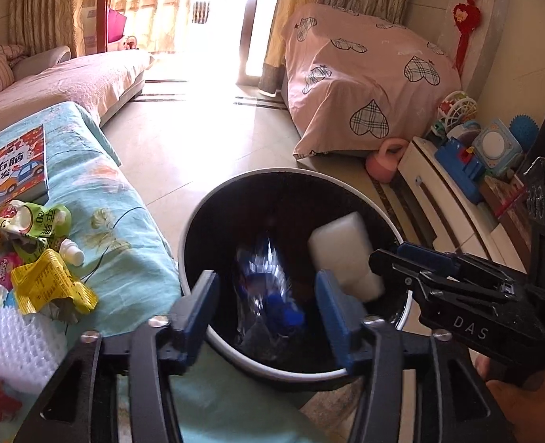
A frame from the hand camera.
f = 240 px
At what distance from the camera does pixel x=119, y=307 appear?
14.8 cm
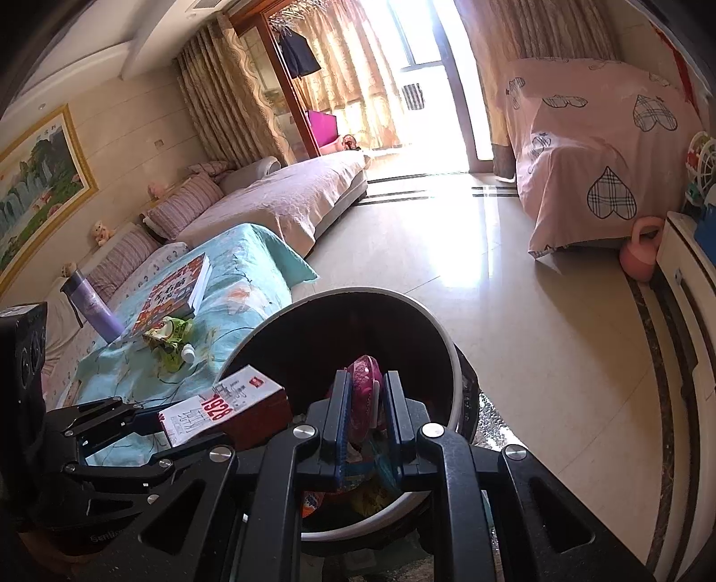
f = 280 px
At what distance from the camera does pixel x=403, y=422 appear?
8.4 cm
